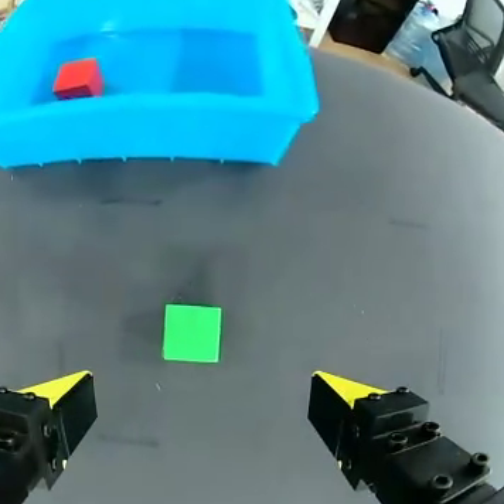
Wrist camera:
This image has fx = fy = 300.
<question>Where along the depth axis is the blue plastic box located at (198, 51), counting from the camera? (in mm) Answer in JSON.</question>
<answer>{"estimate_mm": 204}</answer>
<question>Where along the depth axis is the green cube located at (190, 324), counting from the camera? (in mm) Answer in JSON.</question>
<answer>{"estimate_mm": 150}</answer>
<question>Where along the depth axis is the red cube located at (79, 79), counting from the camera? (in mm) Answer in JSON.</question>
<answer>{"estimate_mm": 164}</answer>
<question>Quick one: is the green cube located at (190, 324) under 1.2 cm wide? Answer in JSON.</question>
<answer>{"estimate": false}</answer>
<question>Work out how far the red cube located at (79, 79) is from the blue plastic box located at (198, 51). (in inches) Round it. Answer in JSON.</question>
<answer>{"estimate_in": 4}</answer>
